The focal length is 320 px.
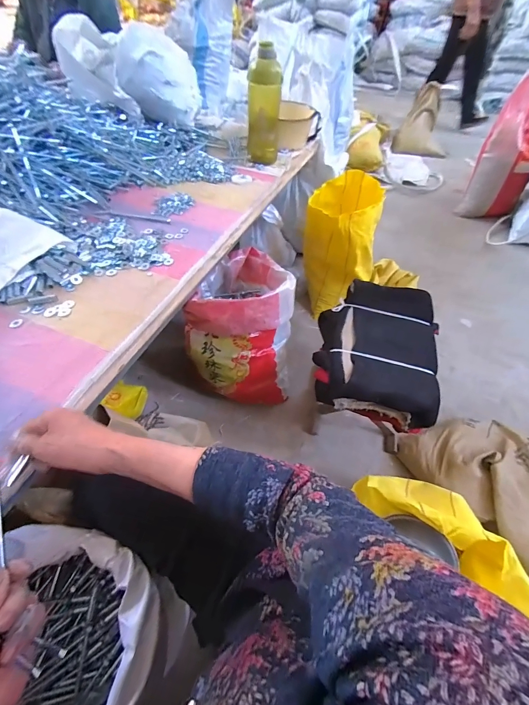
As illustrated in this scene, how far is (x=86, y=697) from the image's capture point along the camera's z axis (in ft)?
1.489

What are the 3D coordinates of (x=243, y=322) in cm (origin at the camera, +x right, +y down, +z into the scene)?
(-5.1, -7.1, 77.0)

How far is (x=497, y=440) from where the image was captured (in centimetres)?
93.0

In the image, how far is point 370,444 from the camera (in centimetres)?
97.2

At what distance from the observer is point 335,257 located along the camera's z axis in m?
1.118

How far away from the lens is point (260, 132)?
96.6cm

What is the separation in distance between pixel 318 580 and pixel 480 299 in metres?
1.412

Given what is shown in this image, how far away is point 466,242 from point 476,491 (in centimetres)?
135.9

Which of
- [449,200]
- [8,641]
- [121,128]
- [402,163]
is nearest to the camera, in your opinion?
[8,641]

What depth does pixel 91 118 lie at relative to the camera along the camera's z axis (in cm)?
89.3

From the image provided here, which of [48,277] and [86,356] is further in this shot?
[48,277]

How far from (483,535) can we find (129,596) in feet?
1.727

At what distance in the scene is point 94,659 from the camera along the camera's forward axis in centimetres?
47.8

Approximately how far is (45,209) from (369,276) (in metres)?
1.006

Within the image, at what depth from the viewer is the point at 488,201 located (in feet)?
5.812

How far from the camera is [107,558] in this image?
1.384 ft

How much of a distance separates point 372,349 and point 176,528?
21.84 inches

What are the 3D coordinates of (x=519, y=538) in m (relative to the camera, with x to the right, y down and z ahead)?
(0.575, 0.418, 0.728)

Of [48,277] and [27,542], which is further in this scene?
[48,277]

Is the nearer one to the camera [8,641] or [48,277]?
[8,641]

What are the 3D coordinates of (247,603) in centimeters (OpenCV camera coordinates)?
(-2.0, 29.5, 37.8)

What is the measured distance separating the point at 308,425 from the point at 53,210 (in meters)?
0.868

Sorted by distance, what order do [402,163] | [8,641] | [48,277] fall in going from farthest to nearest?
[402,163] > [48,277] > [8,641]
